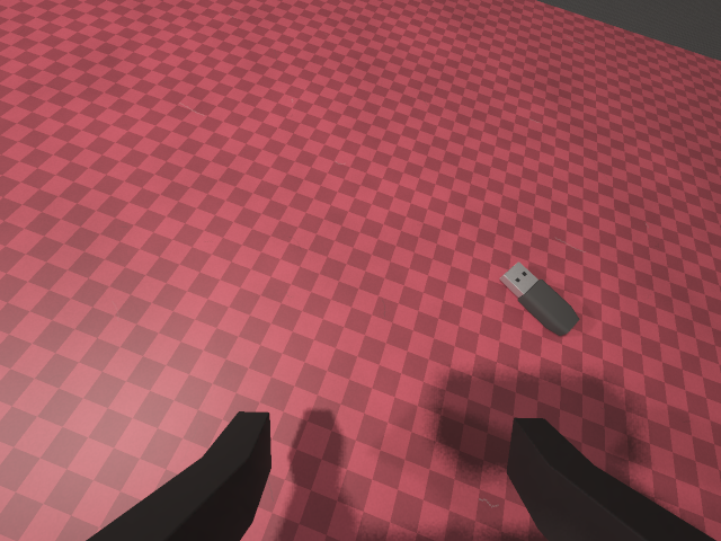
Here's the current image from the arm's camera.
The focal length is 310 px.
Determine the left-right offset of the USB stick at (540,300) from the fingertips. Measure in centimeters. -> 7.0 centimeters right
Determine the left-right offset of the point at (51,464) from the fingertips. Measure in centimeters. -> 10.5 centimeters left
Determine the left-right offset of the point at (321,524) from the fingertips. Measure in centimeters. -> 2.1 centimeters left
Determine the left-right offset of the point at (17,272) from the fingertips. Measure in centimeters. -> 14.2 centimeters left
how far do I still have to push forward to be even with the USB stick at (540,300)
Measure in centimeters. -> 5.7 centimeters
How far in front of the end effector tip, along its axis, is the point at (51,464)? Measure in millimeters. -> 10 millimeters
